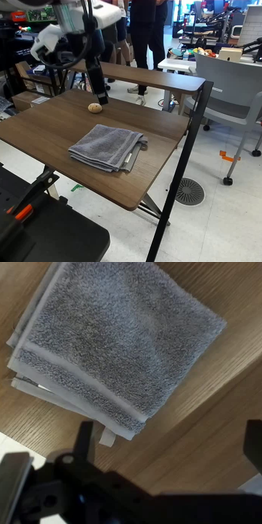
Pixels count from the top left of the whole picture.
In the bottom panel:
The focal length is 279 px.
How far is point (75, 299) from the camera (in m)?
0.282
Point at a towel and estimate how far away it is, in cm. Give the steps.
Position in the image: (124, 338)
Edge pixels: (37, 288), (171, 394)
Size in pixels = sqrt((171 - 37)^2 + (394 - 288)^2) = 171 px
Real size ≈ 18.9 cm
Depth = focal length * real size / size in pixels = 279 * 18.9 / 171 = 30.8 cm
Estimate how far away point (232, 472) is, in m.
0.428
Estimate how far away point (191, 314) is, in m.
0.302
